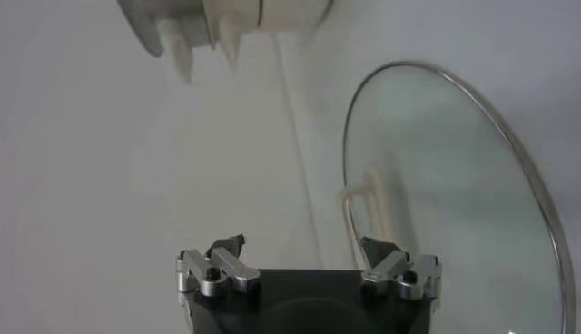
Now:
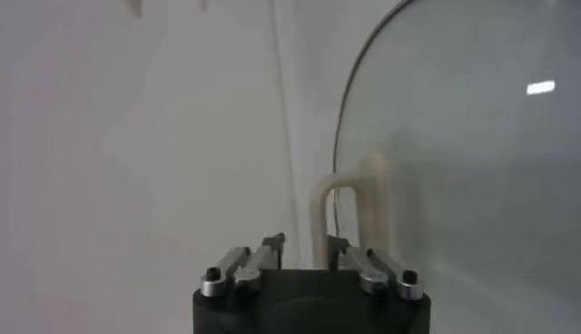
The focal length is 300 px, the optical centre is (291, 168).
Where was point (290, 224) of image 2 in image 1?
[309, 229]
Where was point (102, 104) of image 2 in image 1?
[141, 140]
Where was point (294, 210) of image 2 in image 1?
[311, 214]
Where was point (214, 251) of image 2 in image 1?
[246, 256]
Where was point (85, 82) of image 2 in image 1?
[126, 123]
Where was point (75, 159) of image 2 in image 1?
[123, 188]
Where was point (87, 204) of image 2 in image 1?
[135, 226]
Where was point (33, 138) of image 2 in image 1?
[87, 174]
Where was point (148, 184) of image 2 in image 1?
[185, 204]
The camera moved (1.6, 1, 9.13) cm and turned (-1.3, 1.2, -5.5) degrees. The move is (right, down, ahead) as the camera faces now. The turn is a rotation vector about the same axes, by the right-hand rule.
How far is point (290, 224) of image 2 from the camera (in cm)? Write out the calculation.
In image 1: (309, 229)
Lens distortion: small
With the camera's turn undone = (309, 229) rotated by (1.3, -1.2, 5.5) degrees = (297, 223)
Disparity in x = 297 - 290 = 7 px, too small to triangulate
Depth ≈ 60.3 cm
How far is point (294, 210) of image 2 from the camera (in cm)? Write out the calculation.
In image 1: (311, 214)
Lens distortion: small
With the camera's turn undone = (311, 214) rotated by (1.3, -1.2, 5.5) degrees = (300, 208)
Disparity in x = 300 - 294 = 6 px, too small to triangulate
Depth ≈ 60.2 cm
